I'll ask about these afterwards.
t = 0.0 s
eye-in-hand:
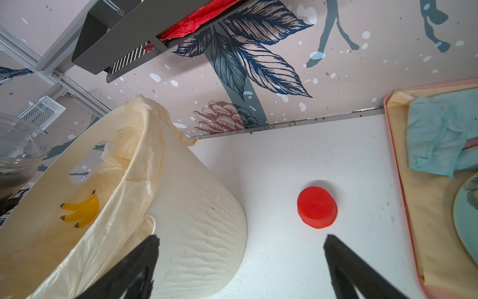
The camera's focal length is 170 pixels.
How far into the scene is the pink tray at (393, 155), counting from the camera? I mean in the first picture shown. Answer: 0.322 metres
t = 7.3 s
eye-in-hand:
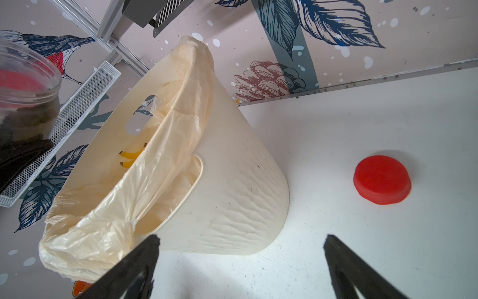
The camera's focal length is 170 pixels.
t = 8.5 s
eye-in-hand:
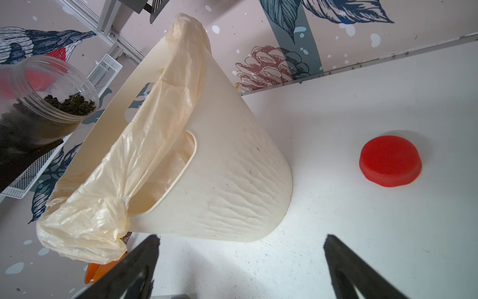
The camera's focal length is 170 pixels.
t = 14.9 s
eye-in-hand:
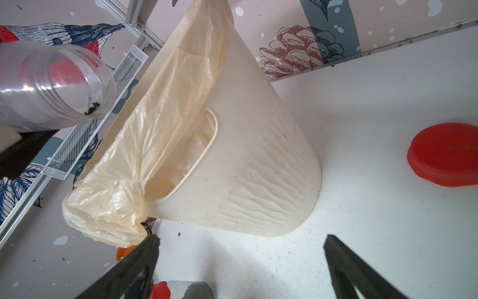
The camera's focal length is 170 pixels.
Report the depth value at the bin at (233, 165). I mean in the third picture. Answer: 0.197 metres
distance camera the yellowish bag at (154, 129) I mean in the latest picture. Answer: 0.110 metres
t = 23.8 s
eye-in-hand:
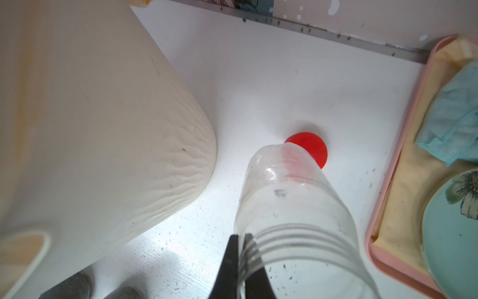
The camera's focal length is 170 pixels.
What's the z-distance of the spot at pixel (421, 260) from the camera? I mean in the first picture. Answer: 0.229 metres
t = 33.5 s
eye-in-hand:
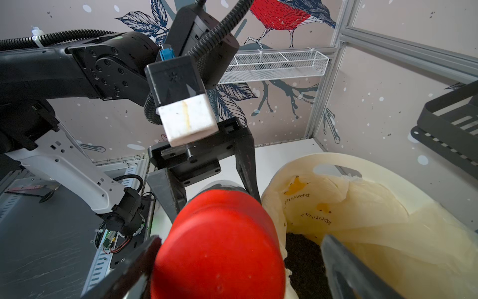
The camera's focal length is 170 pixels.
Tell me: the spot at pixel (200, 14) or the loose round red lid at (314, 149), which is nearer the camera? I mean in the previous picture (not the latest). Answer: The loose round red lid at (314, 149)
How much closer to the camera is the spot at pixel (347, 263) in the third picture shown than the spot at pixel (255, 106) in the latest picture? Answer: 0.652 metres
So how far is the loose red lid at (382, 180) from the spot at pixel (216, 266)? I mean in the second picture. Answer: 0.356 metres
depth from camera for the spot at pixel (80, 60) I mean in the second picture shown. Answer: 0.581 metres
